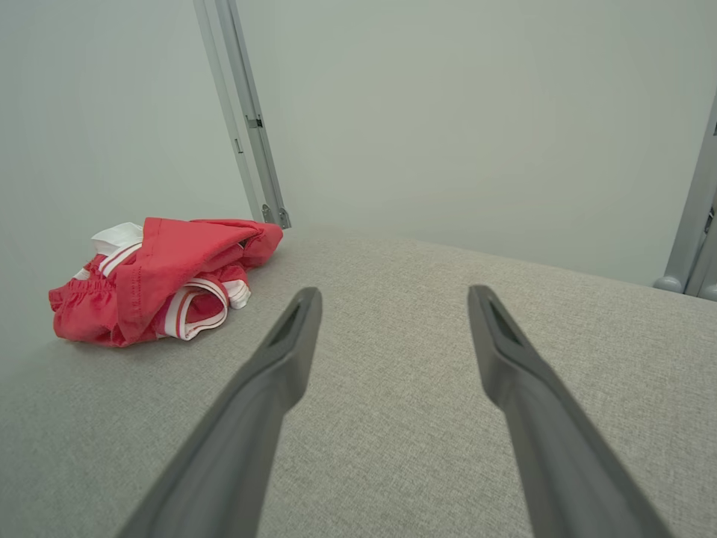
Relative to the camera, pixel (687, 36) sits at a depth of 439 millimetres.
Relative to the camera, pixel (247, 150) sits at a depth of 1006 millimetres.
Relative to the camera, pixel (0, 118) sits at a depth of 604 millimetres.
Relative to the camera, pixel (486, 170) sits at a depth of 697 millimetres.
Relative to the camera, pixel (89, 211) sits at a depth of 736 millimetres.
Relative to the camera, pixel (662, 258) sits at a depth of 568 millimetres.
